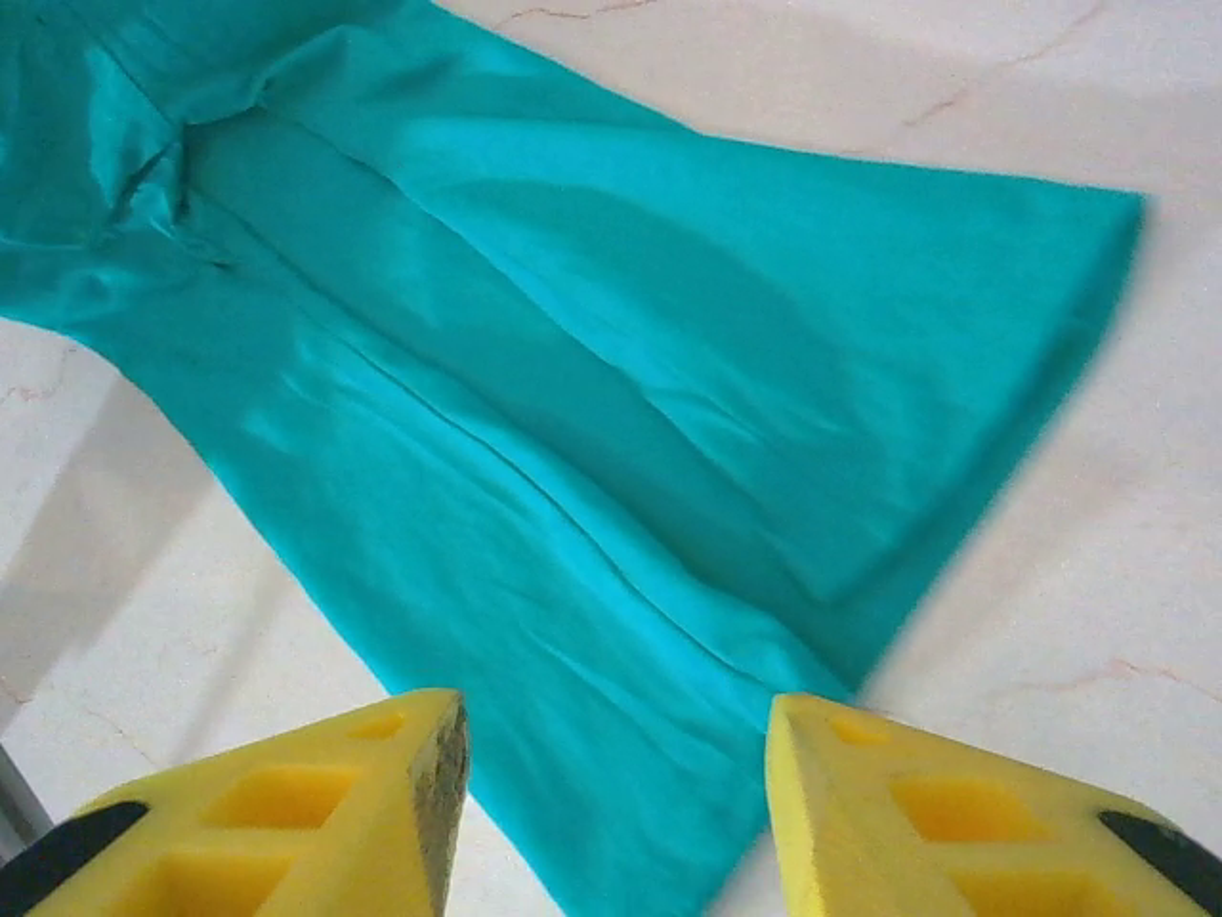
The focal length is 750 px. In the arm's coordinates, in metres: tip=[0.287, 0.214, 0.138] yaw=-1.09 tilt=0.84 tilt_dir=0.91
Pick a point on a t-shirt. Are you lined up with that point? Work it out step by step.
T-shirt: at (573, 383)
Where the gripper would land, going straight down: (809, 697)
Gap right in the image: about -0.072 m
Gap up in the image: about 0.101 m
Image right, in the arm's axes = (cos(yaw), sin(yaw)) = (cos(-1.09), sin(-1.09)) = (0.462, -0.887)
Image up, in the arm's axes = (-sin(yaw), cos(yaw)) = (0.887, 0.462)
Move = gap right * image right + gap up * image up = -0.072 * (0.462, -0.887) + 0.101 * (0.887, 0.462) = (0.056, 0.111) m
Target = tip + move = (0.287, 0.214) + (0.056, 0.111) = (0.343, 0.325) m
Distance to move = sqrt(0.056^2 + 0.111^2) = 0.124 m
Lined up (within 0.02 m)? 0.124 >= 0.02, so no
